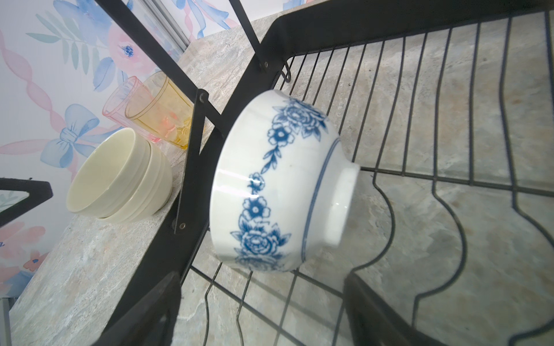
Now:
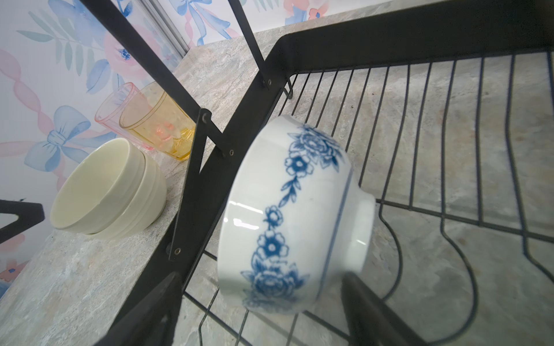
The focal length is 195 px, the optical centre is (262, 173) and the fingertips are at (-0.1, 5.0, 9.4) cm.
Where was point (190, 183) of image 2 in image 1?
[190, 162]
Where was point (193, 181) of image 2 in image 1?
[193, 159]
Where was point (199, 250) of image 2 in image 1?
[203, 230]
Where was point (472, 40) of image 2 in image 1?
[466, 5]
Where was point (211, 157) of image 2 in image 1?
[211, 138]
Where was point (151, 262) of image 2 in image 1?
[157, 235]
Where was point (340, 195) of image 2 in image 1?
[321, 162]
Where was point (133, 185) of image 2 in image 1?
[139, 171]
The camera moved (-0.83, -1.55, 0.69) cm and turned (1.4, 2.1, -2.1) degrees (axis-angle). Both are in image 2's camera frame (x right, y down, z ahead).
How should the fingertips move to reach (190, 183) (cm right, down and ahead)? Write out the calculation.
Same point in image 1: (190, 162)
Lens distortion: small
Without the rotation = (190, 162) rotated by (-1.4, -2.1, 2.1) degrees = (182, 164)
Parallax in y = 164 - 183 = -19 px
Pixels from centre = 164 - 173 = -9 px
Depth = (focal length * move down - pixels from centre * move ahead) / parallax = (195 * (-1.55) - (-9) * 0.69) / (-19) = (-302.25 - (-6.21)) / (-19) = -296.04 / (-19) = 15.6 cm
Right of the camera = (x - centre x) * depth / focal length = (190 - 262) * 15.6 / 195 = -5.8 cm
Down from the camera = (y - centre y) * depth / focal length = (183 - 173) * 15.6 / 195 = 0.8 cm
Offset = (right, down, depth) - fingertips = (-5.8, 0.8, 15.6) - (-0.1, 5.0, 9.4) = (-5.7, -4.2, 6.2) cm
Would closing now pinch that exact spot? no
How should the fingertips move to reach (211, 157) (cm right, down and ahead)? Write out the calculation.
Same point in image 1: (211, 138)
Lens distortion: small
Without the rotation = (211, 138) rotated by (-1.4, -2.1, 2.1) degrees = (205, 141)
Parallax in y = 141 - 157 = -16 px
Pixels from centre = 141 - 173 = -32 px
Depth = (focal length * move down - pixels from centre * move ahead) / parallax = (195 * (-1.55) - (-32) * 0.69) / (-16) = (-302.25 - (-22.08)) / (-16) = -280.17 / (-16) = 17.5 cm
Right of the camera ~ -4.5 cm
Down from the camera ~ -1.3 cm
Offset = (right, down, depth) - fingertips = (-4.5, -1.3, 17.5) - (-0.1, 5.0, 9.4) = (-4.4, -6.3, 8.1) cm
Would closing now pinch that exact spot? no
